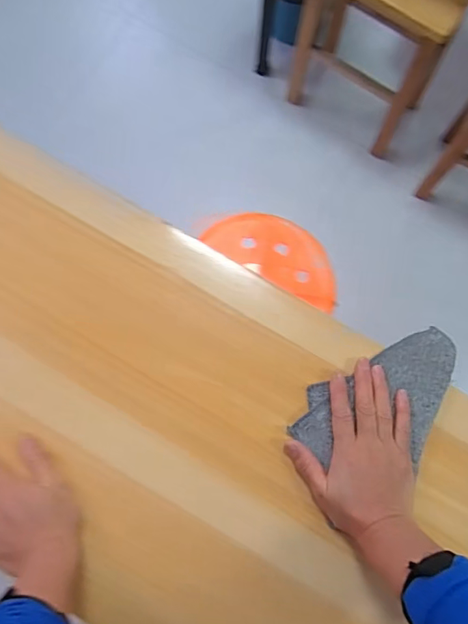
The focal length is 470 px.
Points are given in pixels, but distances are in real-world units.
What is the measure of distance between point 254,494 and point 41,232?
37.8cm

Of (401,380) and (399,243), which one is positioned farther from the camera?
(399,243)

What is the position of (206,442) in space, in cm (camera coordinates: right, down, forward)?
(-3.0, 14.3, 52.4)

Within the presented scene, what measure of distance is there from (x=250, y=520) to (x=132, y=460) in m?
0.14

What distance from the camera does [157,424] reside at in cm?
53.1

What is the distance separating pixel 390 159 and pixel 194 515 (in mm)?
1179

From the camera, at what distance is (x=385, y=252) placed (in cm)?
147.3

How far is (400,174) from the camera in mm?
1376

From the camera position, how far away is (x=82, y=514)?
0.50m

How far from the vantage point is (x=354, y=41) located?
1559 millimetres

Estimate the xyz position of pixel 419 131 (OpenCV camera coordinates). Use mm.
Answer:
(523, -510, 1322)

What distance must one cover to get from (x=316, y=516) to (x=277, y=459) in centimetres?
7.0

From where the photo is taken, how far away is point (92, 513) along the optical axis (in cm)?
50.7

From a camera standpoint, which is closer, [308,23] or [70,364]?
[70,364]

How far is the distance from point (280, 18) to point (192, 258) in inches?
40.90

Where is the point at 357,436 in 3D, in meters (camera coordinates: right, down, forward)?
(0.127, 0.128, 0.484)

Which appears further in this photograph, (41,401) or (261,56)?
(261,56)

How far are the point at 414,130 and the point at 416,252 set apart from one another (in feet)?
1.18

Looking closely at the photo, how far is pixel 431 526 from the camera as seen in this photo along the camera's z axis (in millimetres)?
503

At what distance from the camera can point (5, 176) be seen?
55.9cm

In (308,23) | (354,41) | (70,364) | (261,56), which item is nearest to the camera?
(70,364)

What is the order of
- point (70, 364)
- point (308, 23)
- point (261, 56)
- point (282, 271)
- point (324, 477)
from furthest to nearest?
point (261, 56) → point (308, 23) → point (282, 271) → point (70, 364) → point (324, 477)

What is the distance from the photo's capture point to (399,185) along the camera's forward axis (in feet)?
4.56
